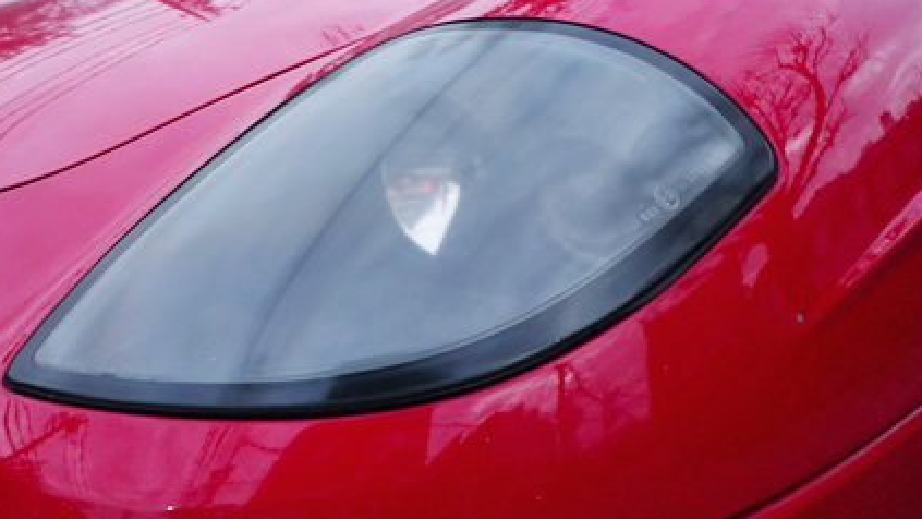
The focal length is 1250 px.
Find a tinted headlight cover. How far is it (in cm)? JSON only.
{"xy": [413, 232], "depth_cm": 80.3}
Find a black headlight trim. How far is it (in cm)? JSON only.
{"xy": [456, 360], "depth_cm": 74.2}
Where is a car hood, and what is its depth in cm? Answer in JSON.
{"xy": [92, 62], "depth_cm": 109.1}
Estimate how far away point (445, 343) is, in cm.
74.8
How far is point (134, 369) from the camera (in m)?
0.771
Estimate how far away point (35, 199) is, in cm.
90.6
